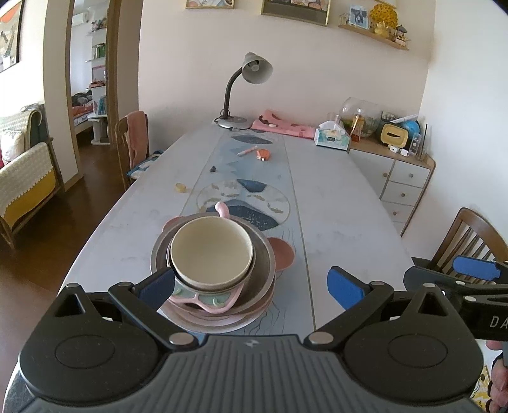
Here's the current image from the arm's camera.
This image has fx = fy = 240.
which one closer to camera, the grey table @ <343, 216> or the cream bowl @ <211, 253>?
the cream bowl
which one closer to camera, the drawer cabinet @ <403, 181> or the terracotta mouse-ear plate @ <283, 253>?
the terracotta mouse-ear plate
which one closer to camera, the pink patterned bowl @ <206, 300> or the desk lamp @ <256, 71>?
the pink patterned bowl
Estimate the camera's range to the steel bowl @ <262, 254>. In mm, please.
about 367 mm
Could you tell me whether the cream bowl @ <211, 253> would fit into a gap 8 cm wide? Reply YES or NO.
NO
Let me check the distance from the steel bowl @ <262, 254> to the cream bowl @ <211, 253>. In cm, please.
about 8.9 cm
